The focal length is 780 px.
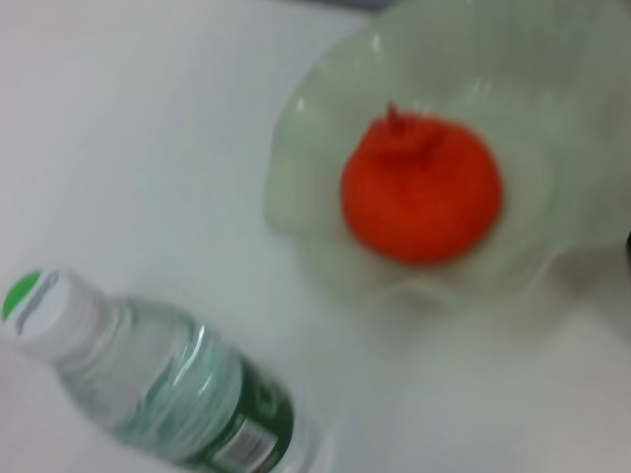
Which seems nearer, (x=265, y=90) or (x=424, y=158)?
(x=424, y=158)

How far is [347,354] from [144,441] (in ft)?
0.429

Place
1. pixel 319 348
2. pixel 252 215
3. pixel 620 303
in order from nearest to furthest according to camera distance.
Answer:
pixel 620 303 < pixel 319 348 < pixel 252 215

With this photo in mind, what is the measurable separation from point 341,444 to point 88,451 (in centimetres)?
15.7

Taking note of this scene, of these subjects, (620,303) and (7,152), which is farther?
(7,152)

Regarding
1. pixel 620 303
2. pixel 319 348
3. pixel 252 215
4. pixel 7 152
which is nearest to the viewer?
pixel 620 303

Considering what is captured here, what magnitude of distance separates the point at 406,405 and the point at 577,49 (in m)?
0.209

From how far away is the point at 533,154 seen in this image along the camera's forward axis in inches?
16.94

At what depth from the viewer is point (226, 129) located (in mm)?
550

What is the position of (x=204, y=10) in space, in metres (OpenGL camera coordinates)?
(-0.088, 0.181, -0.633)

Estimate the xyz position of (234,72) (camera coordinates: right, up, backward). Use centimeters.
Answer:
(-5.9, 12.1, -57.8)

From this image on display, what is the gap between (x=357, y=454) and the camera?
385mm

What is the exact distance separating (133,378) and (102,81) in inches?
15.65

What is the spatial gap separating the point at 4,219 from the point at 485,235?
0.372m

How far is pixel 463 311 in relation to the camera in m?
0.401

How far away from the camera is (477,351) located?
1.266ft

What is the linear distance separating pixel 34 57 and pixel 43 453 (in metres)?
0.374

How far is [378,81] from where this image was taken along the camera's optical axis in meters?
0.465

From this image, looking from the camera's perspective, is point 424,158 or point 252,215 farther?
point 252,215

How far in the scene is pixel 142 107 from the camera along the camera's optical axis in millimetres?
602

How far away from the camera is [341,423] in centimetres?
39.7

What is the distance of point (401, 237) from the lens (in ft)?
1.296

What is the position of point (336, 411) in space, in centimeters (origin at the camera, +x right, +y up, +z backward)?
(1.1, -9.1, -40.2)
